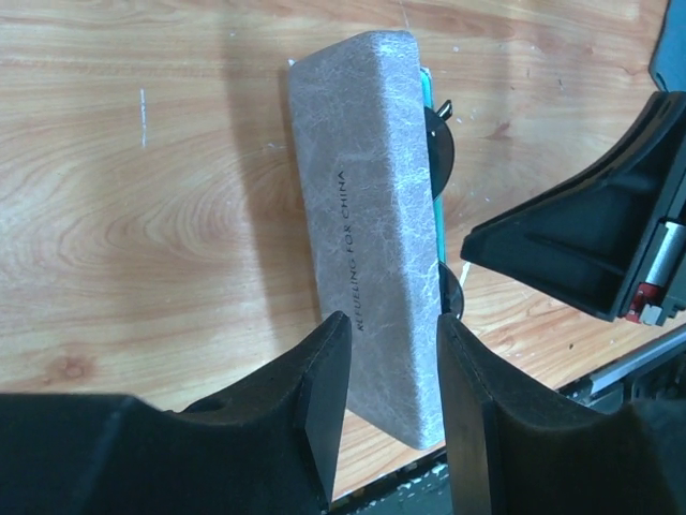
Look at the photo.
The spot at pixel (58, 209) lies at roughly 18.6 cm from the camera.
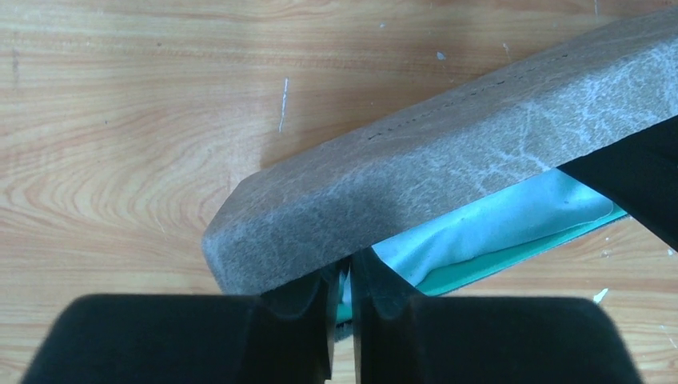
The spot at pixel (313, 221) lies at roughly 8.1 cm from the camera.
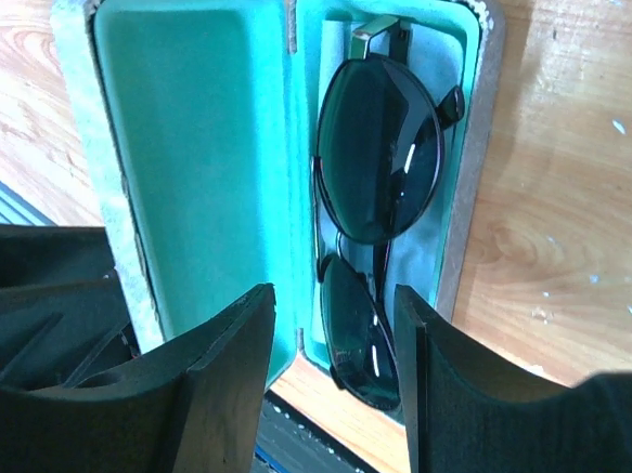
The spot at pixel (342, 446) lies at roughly 26.9 cm from the camera.
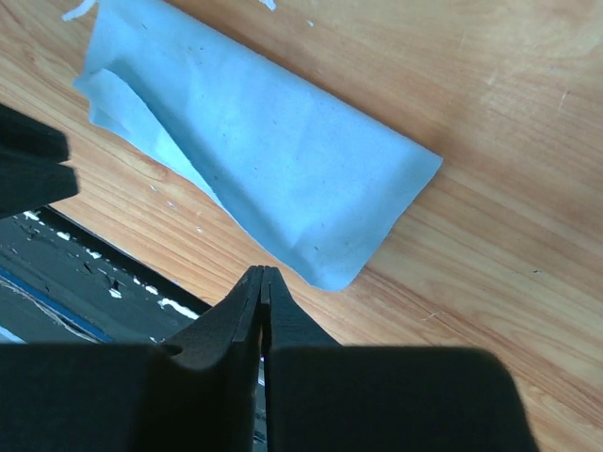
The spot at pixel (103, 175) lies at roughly 18.5 cm from the camera.
